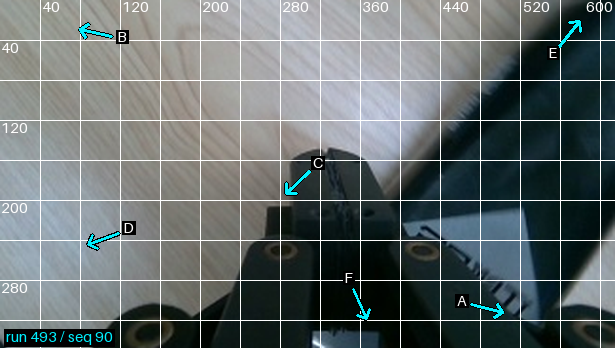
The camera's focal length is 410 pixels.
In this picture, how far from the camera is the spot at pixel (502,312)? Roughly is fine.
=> 2 in
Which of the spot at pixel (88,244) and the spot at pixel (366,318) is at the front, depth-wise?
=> the spot at pixel (366,318)
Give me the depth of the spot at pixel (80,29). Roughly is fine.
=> 5 in
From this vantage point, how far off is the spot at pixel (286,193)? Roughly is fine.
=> 5 in
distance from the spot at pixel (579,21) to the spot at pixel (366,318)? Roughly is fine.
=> 3 in
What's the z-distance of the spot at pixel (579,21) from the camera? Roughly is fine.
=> 4 in
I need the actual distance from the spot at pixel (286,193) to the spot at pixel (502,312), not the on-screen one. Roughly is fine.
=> 3 in
